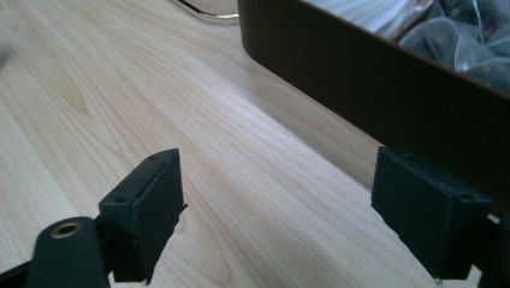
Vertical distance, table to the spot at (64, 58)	0 mm
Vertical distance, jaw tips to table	41 mm
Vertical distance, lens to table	142 mm
